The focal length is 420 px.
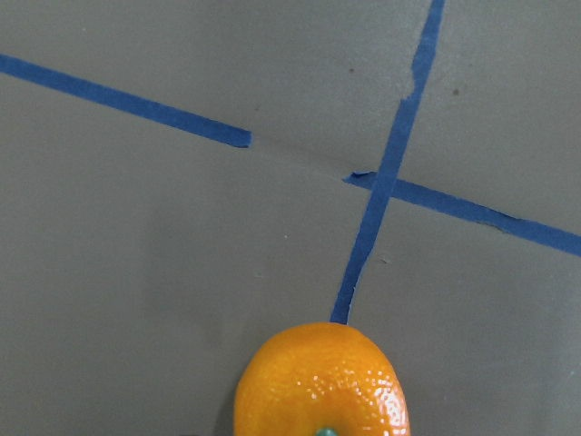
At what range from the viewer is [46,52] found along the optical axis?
22.4 centimetres

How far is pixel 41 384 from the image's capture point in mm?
213

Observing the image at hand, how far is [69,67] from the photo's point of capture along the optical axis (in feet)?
0.732

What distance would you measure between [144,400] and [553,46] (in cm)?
27.9

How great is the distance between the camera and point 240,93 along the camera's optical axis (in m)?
0.220

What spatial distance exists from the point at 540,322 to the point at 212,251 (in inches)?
6.68

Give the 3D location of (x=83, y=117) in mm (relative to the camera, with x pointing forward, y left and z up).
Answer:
(221, 110, 52)

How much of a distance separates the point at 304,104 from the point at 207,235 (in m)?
0.085

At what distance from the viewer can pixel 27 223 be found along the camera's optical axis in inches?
8.57

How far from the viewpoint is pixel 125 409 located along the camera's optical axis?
0.211m

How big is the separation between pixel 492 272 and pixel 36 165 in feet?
0.794

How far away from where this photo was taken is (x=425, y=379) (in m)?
0.210

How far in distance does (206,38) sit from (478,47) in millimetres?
144

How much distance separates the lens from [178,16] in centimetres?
22.4

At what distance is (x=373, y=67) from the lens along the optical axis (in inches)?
8.68

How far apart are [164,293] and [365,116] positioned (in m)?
0.138

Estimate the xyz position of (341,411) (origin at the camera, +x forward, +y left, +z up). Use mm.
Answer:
(163, -20, -76)

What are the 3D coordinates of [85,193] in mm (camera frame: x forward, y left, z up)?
(218, 107, 12)
